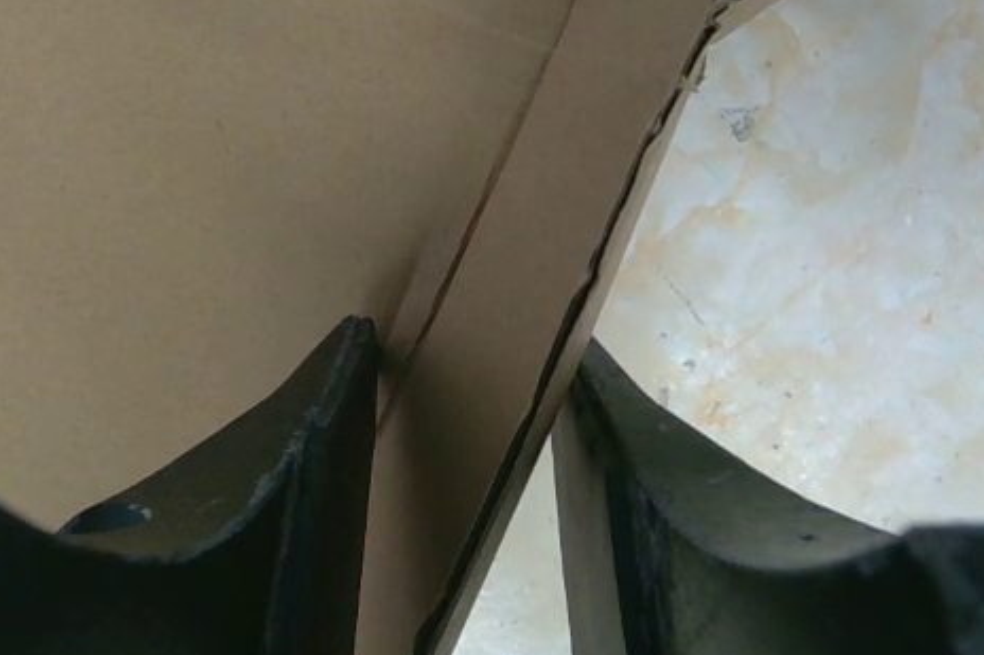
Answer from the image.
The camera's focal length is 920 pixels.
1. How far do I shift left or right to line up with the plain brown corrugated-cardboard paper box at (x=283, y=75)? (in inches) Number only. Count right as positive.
-1.3
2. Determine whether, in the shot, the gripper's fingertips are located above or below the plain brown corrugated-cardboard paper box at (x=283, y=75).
below
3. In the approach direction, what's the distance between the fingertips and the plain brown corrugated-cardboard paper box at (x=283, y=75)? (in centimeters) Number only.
4.6
